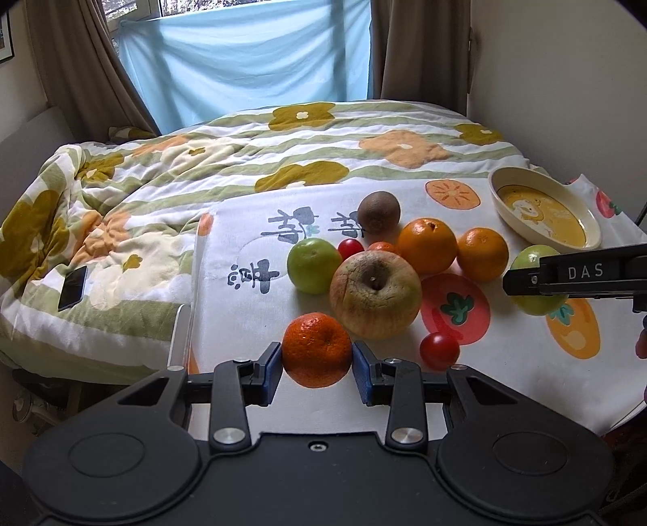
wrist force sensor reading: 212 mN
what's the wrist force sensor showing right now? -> 212 mN
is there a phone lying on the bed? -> yes, there is
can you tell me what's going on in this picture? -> a black gripper is holding or reaching for an orange citrus fruit in front of a table with assorted fruit and a shallow dish on a white printed cloth, with a bed and a window behind it.
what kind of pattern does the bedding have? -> big flowers over green and white stripes
How distant is the small mandarin at (316, 349) from the spot at (152, 359) (cm)? -> 49.8
